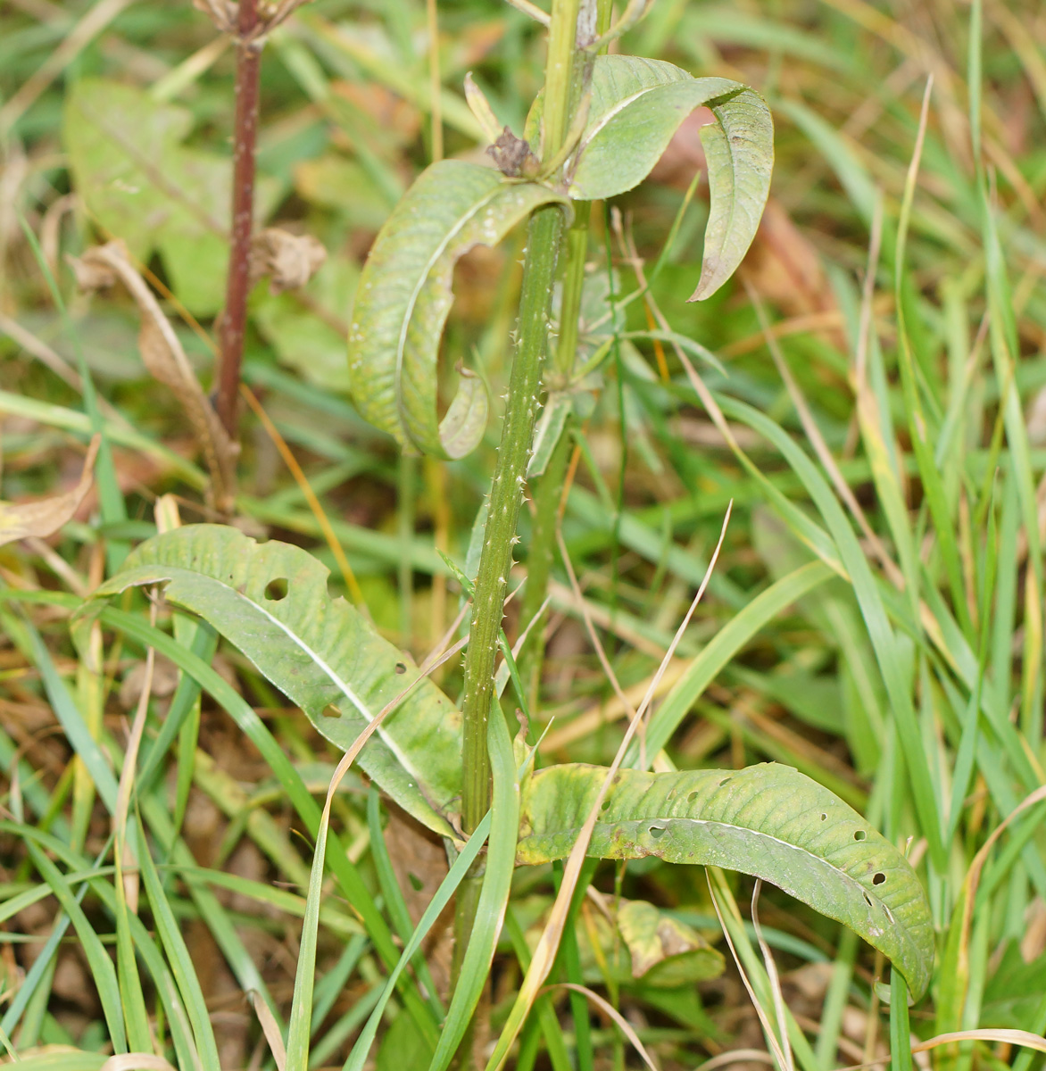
<question>Tell me how wide the long lance-shaped leaf at pixel column 744, row 840 is. Answer in inches.</question>
<answer>1.1 in</answer>
<question>Measure the opposite leaf pair at pixel column 553, row 794 to the long lance-shaped leaf at pixel column 744, row 840, straight line. Answer in inches.</question>
<answer>2.2 in</answer>
<question>How far away does the long lance-shaped leaf at pixel column 744, row 840 sit from the point where this was shot (inches)?</question>
<answer>16.4 in</answer>
<question>How far from the camera would you say the opposite leaf pair at pixel column 553, row 794 is (inches)?</question>
<answer>17.3 in</answer>
